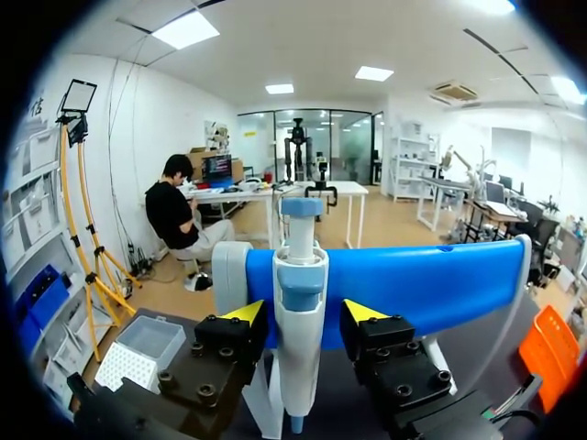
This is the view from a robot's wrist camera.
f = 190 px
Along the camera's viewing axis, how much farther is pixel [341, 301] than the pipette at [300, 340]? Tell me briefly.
About 0.03 m.
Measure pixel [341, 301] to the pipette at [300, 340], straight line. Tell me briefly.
Just about 0.04 m.
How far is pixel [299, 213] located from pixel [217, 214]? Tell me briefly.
Estimated: 3.12 m.
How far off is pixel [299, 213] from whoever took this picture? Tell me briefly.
The camera is 0.08 m from pixel [299, 213].
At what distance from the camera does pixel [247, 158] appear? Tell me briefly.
The camera is 5.29 m from pixel [247, 158].
